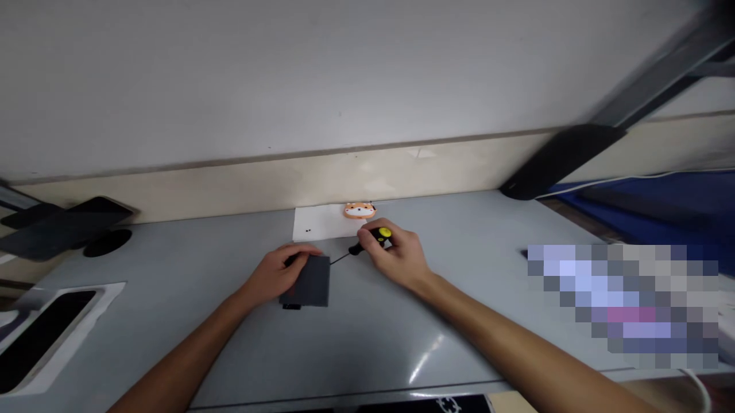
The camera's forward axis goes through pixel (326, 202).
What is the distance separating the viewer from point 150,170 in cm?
34.3

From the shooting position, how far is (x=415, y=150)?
350 mm

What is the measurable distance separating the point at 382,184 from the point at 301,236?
0.787 ft

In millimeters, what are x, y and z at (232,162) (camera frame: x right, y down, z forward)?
(-175, -100, 335)

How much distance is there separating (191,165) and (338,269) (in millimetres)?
373

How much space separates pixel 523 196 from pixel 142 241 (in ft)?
2.976

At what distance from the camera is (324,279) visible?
30.5cm

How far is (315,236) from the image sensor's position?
384mm

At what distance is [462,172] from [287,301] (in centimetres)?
48.0

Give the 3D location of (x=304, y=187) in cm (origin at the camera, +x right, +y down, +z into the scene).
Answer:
(-5.0, -4.7, 40.6)

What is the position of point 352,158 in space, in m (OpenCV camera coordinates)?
(0.051, -0.115, 0.350)

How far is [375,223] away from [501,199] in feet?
1.309

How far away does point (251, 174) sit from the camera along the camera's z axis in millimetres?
392

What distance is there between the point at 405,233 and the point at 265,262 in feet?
0.730

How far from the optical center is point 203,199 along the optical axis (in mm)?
435

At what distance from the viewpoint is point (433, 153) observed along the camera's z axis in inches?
14.08

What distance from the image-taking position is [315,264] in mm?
310

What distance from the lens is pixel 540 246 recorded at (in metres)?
0.320
